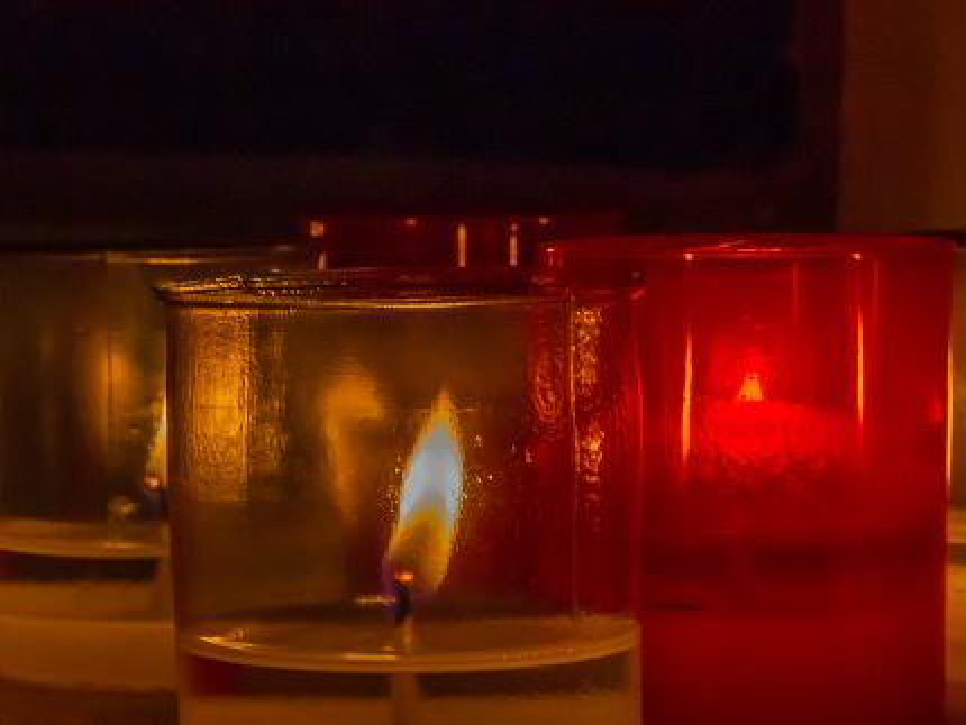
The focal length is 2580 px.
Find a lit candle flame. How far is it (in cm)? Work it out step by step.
Position in the image: (427, 506)
Endpoints: (414, 593), (445, 393)
Span in pixels = sqrt((445 - 414)^2 + (593 - 393)^2) = 202 px
Physical span ≈ 2.6 cm
Distance = focal length * physical span / span in pixels = 2580 * 2.6 / 202 = 33.2 cm
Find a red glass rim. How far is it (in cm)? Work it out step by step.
Position in the image: (746, 248)
Endpoints: (540, 248), (953, 243)
Span in pixels = sqrt((953 - 540)^2 + (248 - 243)^2) = 413 px
Physical span ≈ 5.9 cm
Distance = focal length * physical span / span in pixels = 2580 * 5.9 / 413 = 36.9 cm
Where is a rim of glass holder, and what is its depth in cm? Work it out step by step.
Position in the image: (394, 286)
Endpoints: (156, 290), (636, 286)
Span in pixels = sqrt((636 - 156)^2 + (290 - 286)^2) = 480 px
Physical span ≈ 6.4 cm
Distance = focal length * physical span / span in pixels = 2580 * 6.4 / 480 = 34.4 cm
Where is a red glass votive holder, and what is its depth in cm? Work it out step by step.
Position in the image: (448, 239)
Endpoints: (304, 236), (618, 232)
Span in pixels = sqrt((618 - 304)^2 + (236 - 232)^2) = 314 px
Physical span ≈ 5.5 cm
Distance = focal length * physical span / span in pixels = 2580 * 5.5 / 314 = 45.2 cm
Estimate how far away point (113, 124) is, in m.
0.540
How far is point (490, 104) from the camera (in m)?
0.557
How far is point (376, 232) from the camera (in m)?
0.455
